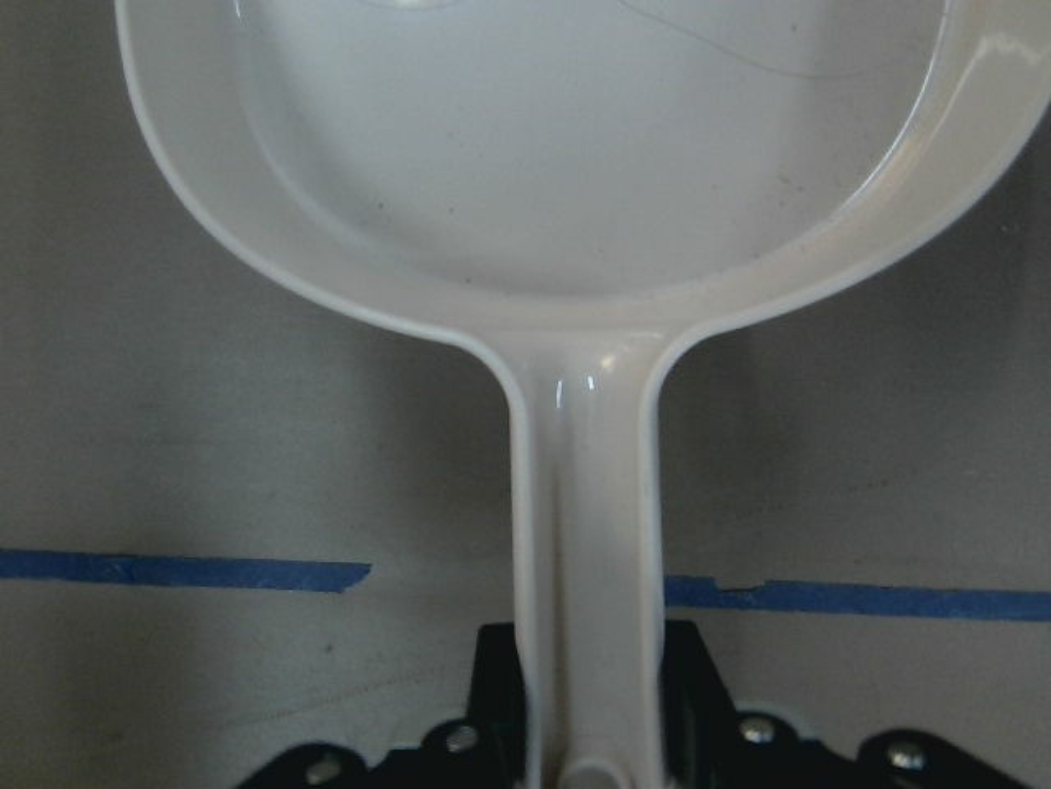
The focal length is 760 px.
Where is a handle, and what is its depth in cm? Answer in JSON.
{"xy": [582, 393], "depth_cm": 16.2}
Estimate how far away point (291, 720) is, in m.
0.25
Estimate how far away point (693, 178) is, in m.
0.21
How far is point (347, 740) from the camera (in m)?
0.25
